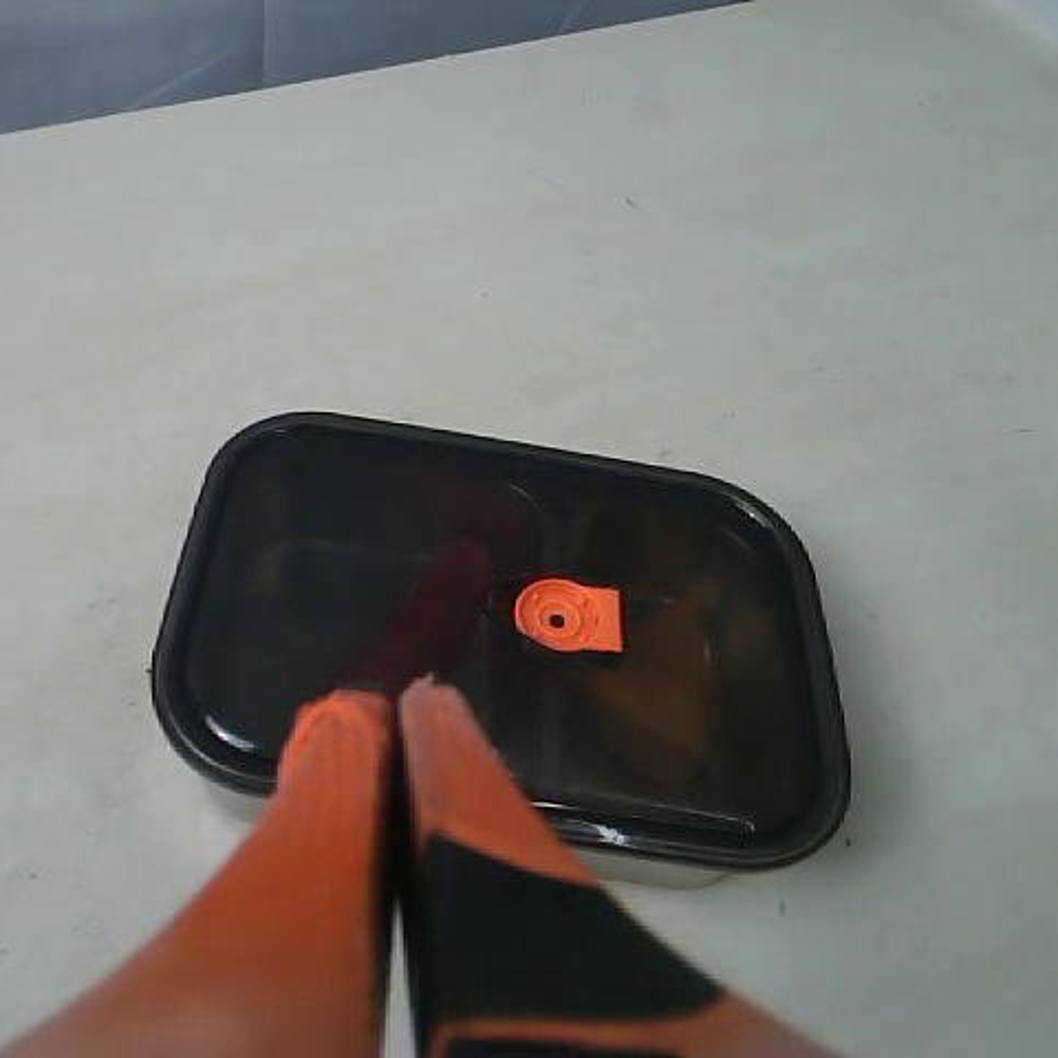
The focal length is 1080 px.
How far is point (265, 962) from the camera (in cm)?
6.8
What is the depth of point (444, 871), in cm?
8.1
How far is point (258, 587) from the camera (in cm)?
43.6
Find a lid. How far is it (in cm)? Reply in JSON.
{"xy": [682, 737], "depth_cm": 40.0}
